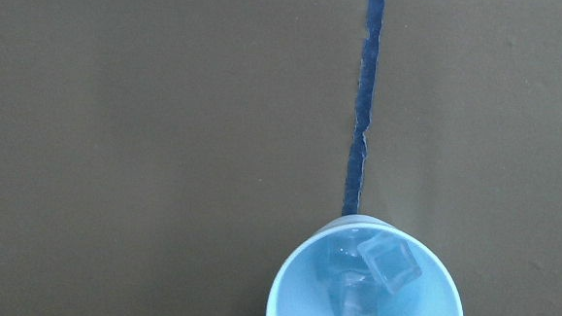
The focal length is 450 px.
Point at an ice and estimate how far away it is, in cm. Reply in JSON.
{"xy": [384, 266], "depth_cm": 23.9}
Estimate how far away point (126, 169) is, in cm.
27.0
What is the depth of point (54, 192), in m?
0.273
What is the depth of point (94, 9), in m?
0.277
